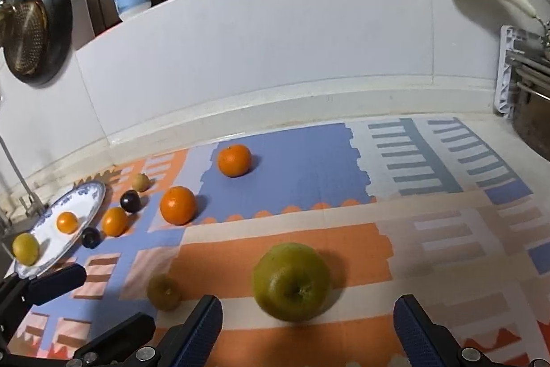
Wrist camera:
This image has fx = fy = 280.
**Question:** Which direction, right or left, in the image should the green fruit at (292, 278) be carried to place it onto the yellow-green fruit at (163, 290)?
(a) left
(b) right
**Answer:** (a) left

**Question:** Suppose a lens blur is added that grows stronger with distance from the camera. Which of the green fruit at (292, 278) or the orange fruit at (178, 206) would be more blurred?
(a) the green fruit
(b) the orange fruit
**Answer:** (b) the orange fruit

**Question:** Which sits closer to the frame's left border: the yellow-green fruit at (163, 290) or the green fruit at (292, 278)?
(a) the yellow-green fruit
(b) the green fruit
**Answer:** (a) the yellow-green fruit

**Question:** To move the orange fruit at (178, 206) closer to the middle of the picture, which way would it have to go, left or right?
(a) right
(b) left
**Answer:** (a) right

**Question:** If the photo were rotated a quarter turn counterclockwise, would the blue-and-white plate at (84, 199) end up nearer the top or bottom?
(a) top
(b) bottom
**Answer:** (b) bottom

